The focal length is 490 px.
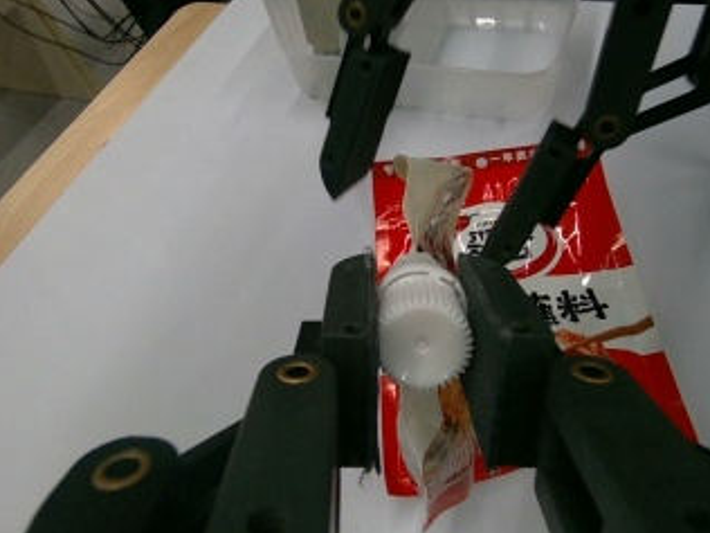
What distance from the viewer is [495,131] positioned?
1.236 ft

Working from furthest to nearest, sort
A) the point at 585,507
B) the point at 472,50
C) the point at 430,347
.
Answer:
1. the point at 472,50
2. the point at 430,347
3. the point at 585,507

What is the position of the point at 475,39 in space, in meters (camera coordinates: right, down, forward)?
(0.110, -0.207, 0.442)

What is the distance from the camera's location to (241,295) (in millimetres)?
332

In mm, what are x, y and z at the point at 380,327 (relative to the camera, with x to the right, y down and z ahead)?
(5, 11, 92)

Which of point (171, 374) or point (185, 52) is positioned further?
point (185, 52)

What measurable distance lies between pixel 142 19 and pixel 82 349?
1282 mm

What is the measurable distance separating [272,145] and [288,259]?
0.120 metres

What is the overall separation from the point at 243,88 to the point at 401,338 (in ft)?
1.392

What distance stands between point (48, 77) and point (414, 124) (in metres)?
1.599

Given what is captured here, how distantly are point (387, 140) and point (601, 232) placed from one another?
17.5 centimetres

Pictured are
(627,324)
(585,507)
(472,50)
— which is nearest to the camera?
(585,507)

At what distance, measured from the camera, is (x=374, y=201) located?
1.136 ft

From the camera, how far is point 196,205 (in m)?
0.386

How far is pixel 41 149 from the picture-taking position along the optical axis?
1465mm

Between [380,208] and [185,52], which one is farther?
[185,52]

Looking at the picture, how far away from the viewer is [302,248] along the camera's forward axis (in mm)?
346

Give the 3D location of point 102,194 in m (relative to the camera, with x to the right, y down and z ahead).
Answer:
(-0.211, -0.060, 0.412)

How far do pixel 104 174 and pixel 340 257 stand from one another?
237 mm

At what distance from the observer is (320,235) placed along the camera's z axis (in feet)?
1.148

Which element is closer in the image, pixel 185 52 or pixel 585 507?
pixel 585 507

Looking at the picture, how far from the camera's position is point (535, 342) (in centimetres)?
7.5

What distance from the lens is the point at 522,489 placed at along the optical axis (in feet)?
0.788
